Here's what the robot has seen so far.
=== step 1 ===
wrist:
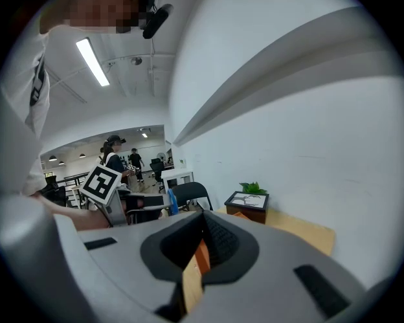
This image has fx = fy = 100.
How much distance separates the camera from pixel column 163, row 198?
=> Roughly 19.8 cm.
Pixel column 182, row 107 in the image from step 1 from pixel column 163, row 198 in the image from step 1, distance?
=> Roughly 145.7 cm.
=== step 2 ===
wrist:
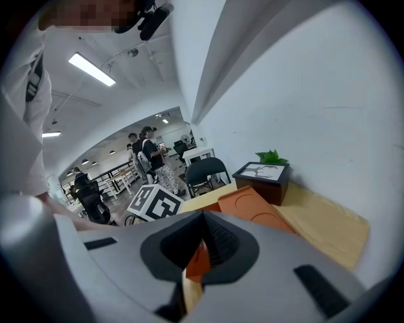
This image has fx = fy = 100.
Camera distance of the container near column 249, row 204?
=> Roughly 27.8 cm.
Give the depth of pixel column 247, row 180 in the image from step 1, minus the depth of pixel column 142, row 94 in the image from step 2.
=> -195.8 cm.
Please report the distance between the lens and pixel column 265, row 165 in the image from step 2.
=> Roughly 40.5 cm.
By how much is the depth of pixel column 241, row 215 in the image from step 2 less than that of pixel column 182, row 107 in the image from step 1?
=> 108.5 cm.
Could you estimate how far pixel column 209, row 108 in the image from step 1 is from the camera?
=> Roughly 82.9 cm.
